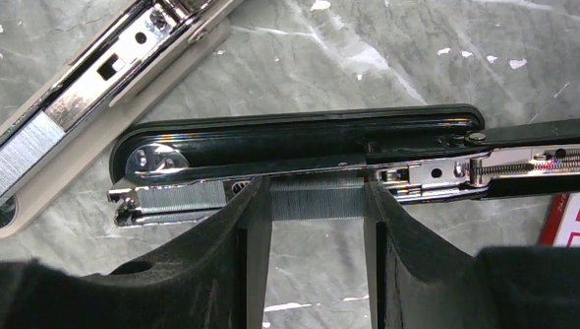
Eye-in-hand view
- closest between the spot at pixel (197, 174) and the spot at pixel (101, 186): The spot at pixel (197, 174).
- closest between the spot at pixel (184, 96) and the spot at pixel (108, 60): The spot at pixel (108, 60).
- point-to-point distance the spot at pixel (108, 60)–the spot at pixel (539, 65): 16 cm.
